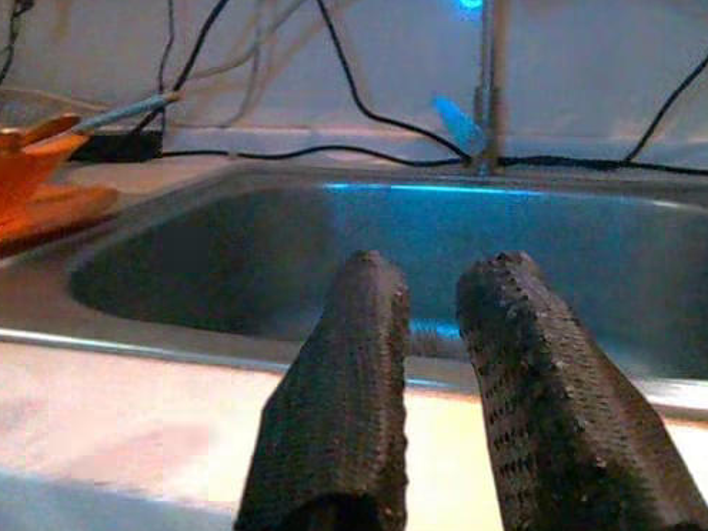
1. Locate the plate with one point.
This image doesn't seem to have a plate in it.
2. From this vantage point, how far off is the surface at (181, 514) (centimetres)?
16.5 centimeters.
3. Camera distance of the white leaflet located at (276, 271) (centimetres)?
This photo doesn't show any white leaflet.
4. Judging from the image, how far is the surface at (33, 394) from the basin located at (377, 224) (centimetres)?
39.9 centimeters.
